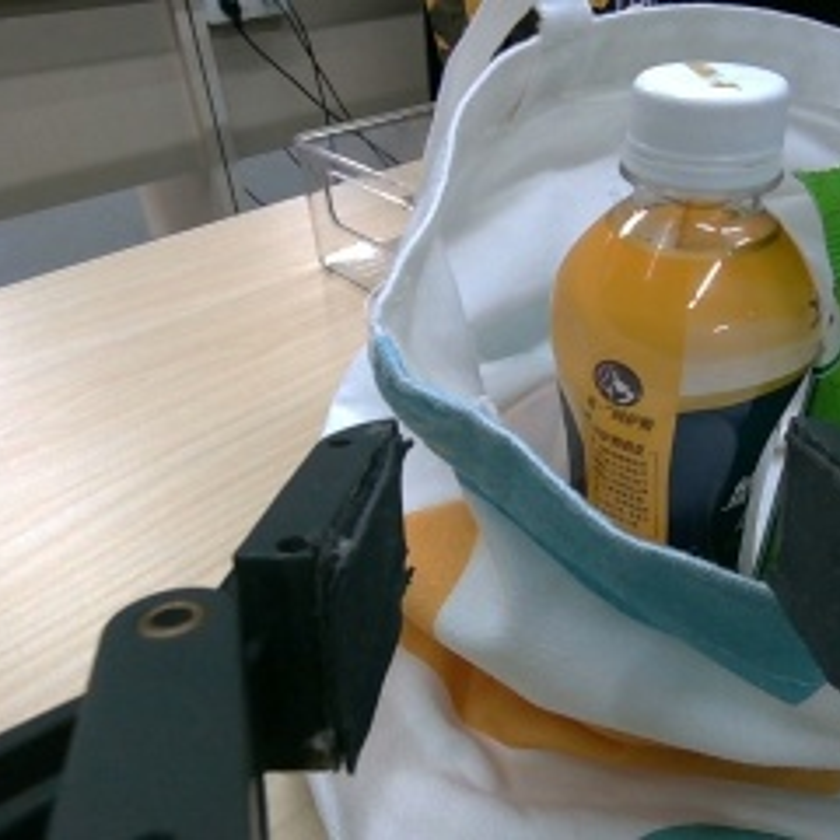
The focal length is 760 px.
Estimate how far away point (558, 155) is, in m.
0.265
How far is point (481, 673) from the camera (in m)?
0.206
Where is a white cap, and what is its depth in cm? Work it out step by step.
Position in the image: (708, 110)
Endpoints: (631, 127), (785, 127)
Apparent size = 785 - 631 = 154 px
True size ≈ 2.9 cm
Distance from the camera = focal length × true size / apparent size = 760 × 2.9 / 154 = 14.3 cm
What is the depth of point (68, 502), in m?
0.296
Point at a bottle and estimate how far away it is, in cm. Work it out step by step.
Position in the image: (684, 288)
Endpoints: (570, 252), (818, 347)
Apparent size = √((818 - 570)² + (347 - 252)²) = 266 px
True size ≈ 5.6 cm
Distance from the camera = focal length × true size / apparent size = 760 × 5.6 / 266 = 16.0 cm
